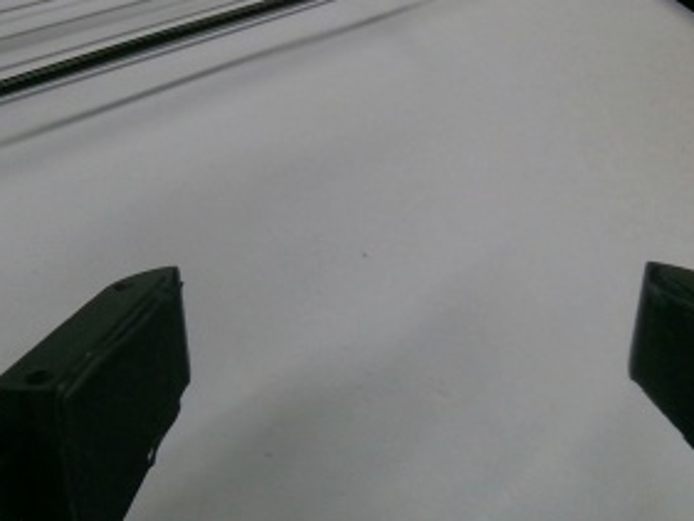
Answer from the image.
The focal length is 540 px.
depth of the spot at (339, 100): 20.2cm.
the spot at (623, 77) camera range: 22.2cm.
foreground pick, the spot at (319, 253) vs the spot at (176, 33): The spot at (319, 253).
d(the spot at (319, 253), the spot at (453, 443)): 6.5cm.
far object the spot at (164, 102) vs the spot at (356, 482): The spot at (164, 102).
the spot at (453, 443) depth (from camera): 13.1cm.
